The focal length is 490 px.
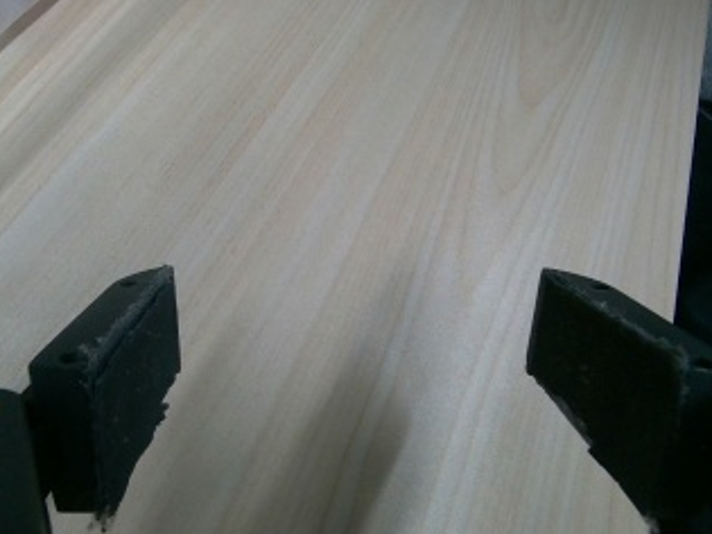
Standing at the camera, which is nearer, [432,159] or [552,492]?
[552,492]

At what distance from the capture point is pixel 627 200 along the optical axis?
0.186m

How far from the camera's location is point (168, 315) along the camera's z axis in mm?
82

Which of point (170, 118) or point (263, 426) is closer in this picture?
point (263, 426)

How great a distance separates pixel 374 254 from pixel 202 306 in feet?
0.172

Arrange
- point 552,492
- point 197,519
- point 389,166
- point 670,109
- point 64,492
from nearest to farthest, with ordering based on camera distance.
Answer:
point 64,492 < point 197,519 < point 552,492 < point 389,166 < point 670,109

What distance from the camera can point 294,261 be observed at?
5.53 inches

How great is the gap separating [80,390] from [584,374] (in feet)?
0.249

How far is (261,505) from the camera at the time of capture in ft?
0.378

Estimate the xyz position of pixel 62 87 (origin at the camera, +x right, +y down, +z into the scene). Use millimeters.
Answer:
(-88, -54, 139)

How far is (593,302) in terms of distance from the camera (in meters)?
0.082

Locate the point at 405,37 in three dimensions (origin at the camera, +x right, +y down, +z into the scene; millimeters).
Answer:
(18, -86, 186)

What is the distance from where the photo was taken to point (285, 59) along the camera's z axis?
0.166m

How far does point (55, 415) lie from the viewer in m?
0.060

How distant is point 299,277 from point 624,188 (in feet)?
0.420

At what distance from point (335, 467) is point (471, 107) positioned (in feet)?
0.432

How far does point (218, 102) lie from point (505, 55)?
11.5 centimetres

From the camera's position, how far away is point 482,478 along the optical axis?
0.437 feet

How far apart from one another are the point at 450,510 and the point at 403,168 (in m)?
0.101

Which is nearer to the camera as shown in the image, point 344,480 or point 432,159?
point 344,480

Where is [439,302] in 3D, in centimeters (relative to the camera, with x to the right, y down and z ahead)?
(2.4, 1.0, 14.9)

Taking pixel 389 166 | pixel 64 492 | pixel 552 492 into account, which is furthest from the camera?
pixel 389 166

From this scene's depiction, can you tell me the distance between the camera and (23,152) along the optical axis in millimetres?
129
